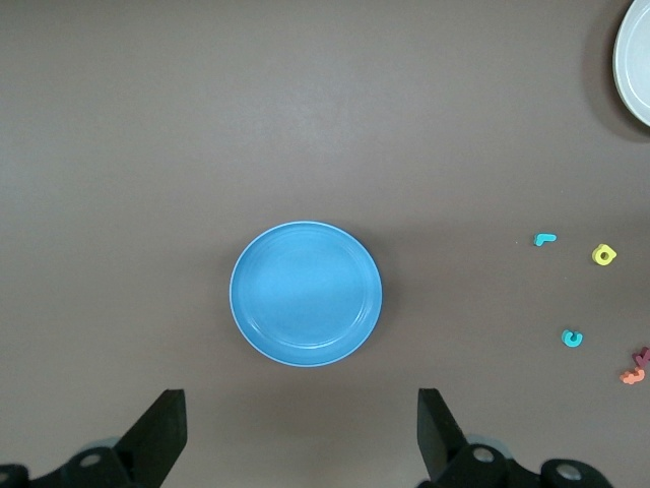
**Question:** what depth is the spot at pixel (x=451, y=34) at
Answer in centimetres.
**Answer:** 47.4 centimetres from the camera.

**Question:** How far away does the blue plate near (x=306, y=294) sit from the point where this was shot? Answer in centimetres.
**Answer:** It's 52.9 centimetres away.

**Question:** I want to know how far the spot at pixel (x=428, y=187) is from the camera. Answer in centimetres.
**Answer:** About 50.9 centimetres.

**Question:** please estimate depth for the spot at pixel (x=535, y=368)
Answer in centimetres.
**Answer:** Roughly 55.9 centimetres from the viewpoint.

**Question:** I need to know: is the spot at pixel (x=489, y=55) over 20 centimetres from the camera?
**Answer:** Yes

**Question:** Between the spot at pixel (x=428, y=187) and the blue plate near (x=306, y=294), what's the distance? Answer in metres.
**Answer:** They're about 0.213 metres apart.

